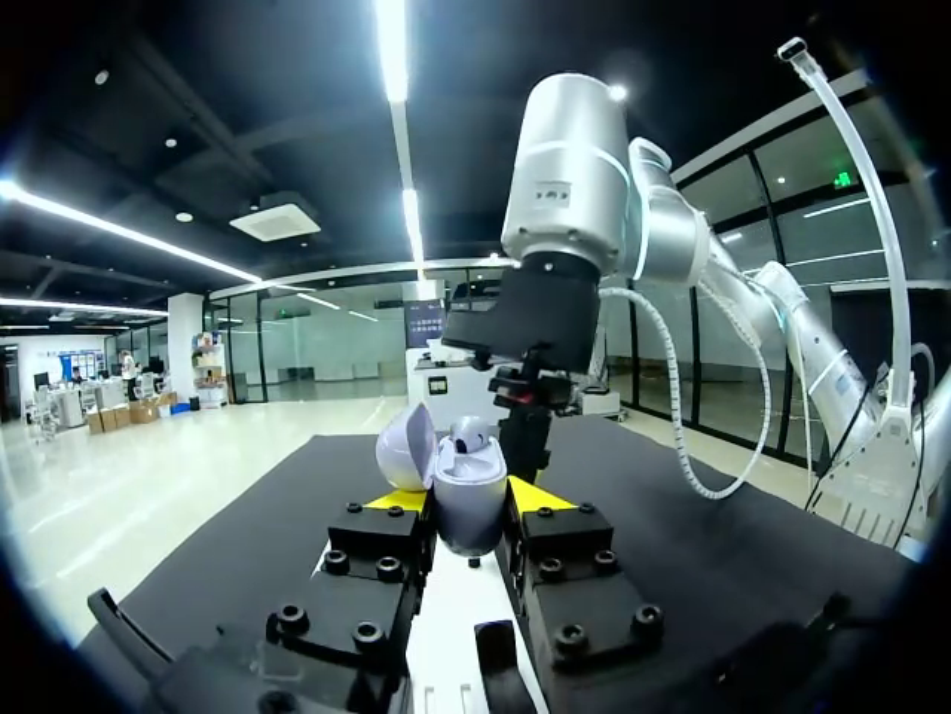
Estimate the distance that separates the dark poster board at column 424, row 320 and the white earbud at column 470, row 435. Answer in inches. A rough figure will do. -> 160 in
